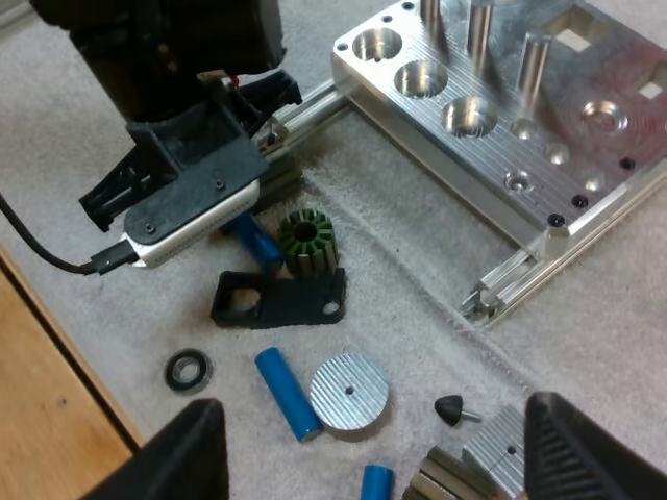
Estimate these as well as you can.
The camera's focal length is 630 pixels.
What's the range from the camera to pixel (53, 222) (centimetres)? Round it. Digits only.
52
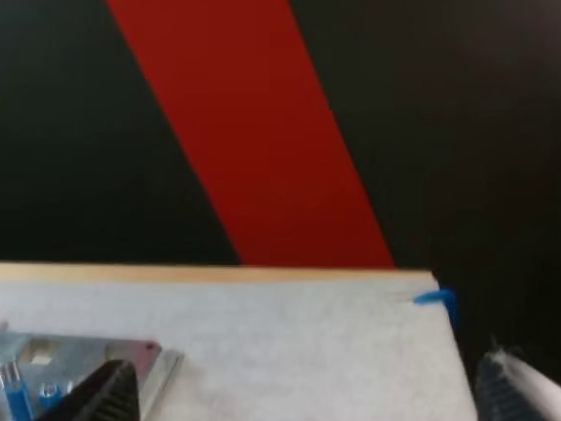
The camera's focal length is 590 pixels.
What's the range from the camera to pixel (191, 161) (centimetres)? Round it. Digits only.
109
